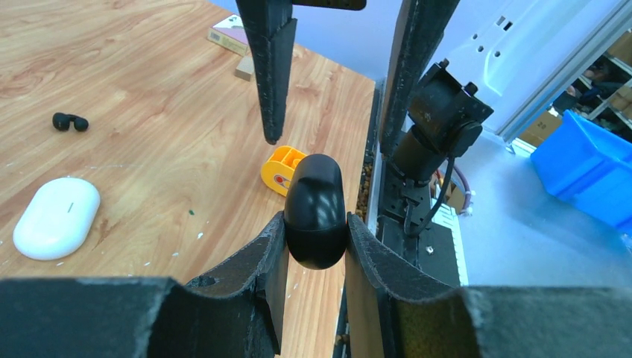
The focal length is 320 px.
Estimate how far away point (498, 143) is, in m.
0.68
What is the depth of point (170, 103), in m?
0.38
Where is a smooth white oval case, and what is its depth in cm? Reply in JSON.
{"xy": [54, 225], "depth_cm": 21.7}
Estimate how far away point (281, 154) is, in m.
0.34
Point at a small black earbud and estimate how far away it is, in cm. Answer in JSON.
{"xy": [62, 118], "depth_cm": 28.9}
